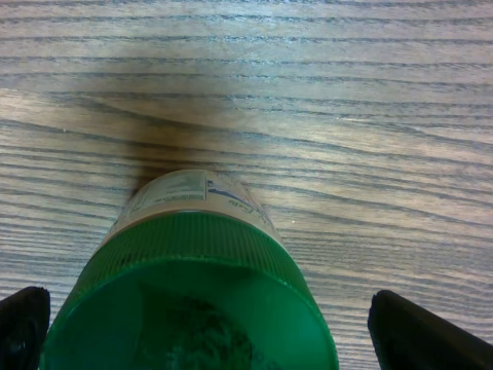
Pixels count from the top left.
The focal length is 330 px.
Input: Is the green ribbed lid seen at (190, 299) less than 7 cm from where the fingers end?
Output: Yes
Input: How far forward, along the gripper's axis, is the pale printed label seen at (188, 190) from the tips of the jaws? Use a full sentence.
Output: Along the tool axis, the pale printed label seen at (188, 190) sits beyond the tool tip by 0.029 m.
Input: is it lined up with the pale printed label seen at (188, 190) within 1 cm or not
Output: No
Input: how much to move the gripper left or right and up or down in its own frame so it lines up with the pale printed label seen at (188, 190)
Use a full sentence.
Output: Aligning the claw with the pale printed label seen at (188, 190) in the gripper's frame takes 0.008 m to the left and 0.022 m up.
